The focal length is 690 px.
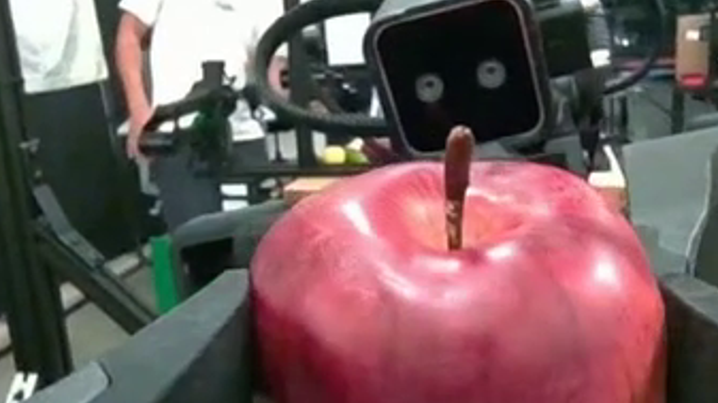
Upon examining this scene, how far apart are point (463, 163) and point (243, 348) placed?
0.042m

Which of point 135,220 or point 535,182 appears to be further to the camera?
point 135,220

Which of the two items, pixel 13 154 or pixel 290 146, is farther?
pixel 290 146

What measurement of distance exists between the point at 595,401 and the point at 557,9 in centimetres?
13.2

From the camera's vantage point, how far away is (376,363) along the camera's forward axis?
85 mm

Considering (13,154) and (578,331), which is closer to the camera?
(578,331)

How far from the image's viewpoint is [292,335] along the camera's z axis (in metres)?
0.094

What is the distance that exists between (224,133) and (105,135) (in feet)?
6.592

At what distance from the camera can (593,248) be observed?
9.2 cm

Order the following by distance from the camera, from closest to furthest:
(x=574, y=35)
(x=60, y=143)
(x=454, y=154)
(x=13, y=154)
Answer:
(x=454, y=154), (x=574, y=35), (x=13, y=154), (x=60, y=143)

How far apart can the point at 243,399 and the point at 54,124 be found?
3.509 m

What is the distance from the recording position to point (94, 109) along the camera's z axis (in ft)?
11.531

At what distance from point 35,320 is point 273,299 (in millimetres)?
530

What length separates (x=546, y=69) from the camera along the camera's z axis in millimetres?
189

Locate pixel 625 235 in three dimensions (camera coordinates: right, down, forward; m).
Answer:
(0.038, 0.005, 0.098)

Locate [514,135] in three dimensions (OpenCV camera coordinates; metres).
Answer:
(0.044, -0.019, 0.195)

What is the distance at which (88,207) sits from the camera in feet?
11.330

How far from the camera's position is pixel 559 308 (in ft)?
0.278

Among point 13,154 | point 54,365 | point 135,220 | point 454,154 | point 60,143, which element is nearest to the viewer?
point 454,154

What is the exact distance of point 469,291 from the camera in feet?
0.282

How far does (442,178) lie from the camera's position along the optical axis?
0.112 metres

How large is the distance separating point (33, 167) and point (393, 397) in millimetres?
520

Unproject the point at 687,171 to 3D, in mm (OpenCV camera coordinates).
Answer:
(70, -6, 144)
